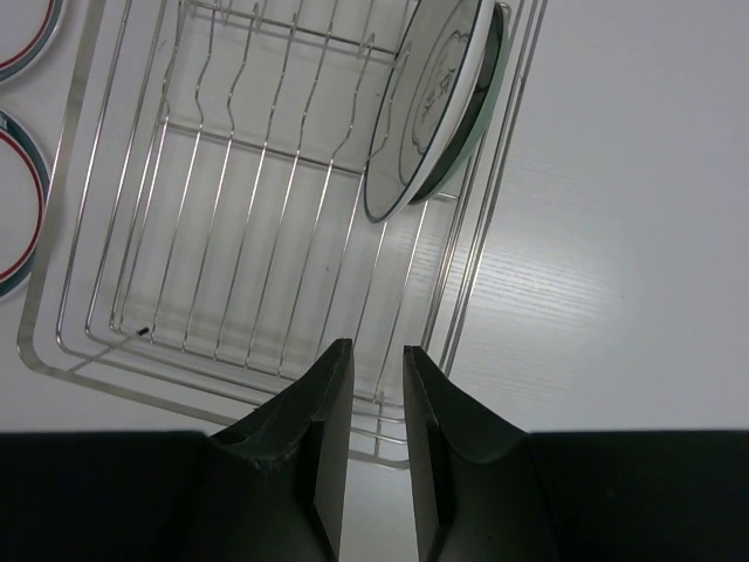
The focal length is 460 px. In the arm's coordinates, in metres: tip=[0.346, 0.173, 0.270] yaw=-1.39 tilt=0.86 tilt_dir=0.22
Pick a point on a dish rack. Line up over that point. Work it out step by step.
Dish rack: pixel (208, 252)
Spot straight below the gripper: (391, 310)
Offset right in the picture ≈ -0.171 m
Offset up in the picture ≈ 0.056 m
Picture right, in the arm's axes = (cos(yaw), sin(yaw)) = (cos(-1.39), sin(-1.39)) = (0.180, -0.984)
Picture up, in the arm's axes = (-sin(yaw), cos(yaw)) = (0.984, 0.180)
Move = offset right × picture right + offset up × picture up = -0.171 × (0.180, -0.984) + 0.056 × (0.984, 0.180) = (0.024, 0.178) m
Target = tip + move = (0.346, 0.173) + (0.024, 0.178) = (0.370, 0.351) m
Length of the move = √(0.024² + 0.178²) = 0.180 m
Lined up to begin with (within 0.02 m)? 0.180 ≥ 0.02, so no
